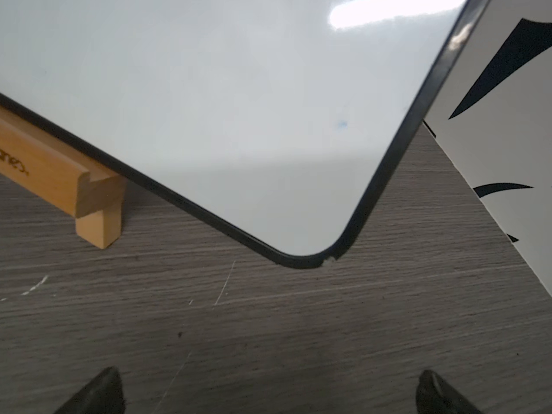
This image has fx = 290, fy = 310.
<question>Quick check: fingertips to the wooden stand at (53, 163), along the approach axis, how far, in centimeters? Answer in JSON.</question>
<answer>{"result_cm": 5.5}</answer>
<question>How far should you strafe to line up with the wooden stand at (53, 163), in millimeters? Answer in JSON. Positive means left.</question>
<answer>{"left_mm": 98}</answer>
